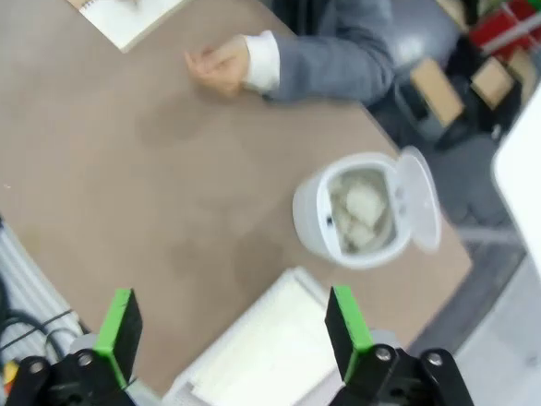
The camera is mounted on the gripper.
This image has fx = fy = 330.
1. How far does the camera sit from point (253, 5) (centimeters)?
around 53.6cm
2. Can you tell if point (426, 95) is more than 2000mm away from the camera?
no
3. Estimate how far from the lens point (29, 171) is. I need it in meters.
around 0.464m
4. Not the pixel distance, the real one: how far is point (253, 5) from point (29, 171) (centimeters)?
around 48.8cm
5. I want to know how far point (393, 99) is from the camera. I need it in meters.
around 1.126m
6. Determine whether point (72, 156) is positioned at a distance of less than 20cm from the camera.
no
